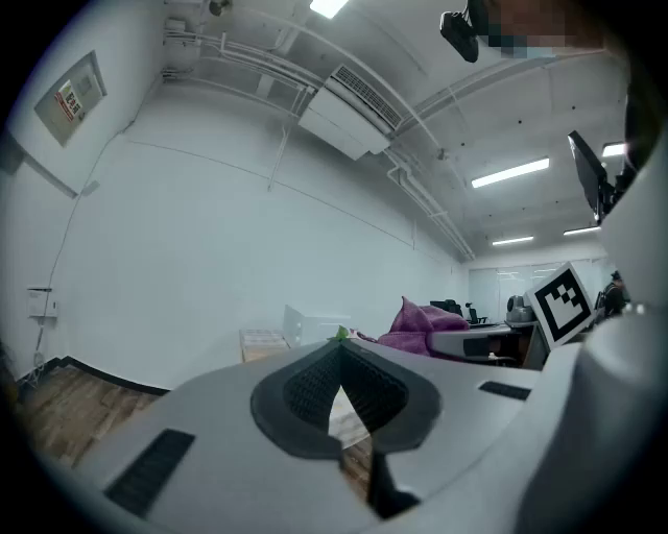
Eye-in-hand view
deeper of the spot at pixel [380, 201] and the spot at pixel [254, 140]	The spot at pixel [380, 201].
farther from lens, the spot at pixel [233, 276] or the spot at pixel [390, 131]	The spot at pixel [390, 131].
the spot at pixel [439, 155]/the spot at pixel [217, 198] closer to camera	The spot at pixel [217, 198].
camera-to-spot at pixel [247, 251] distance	1.24 m.
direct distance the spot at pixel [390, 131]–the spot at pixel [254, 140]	1.47 m.
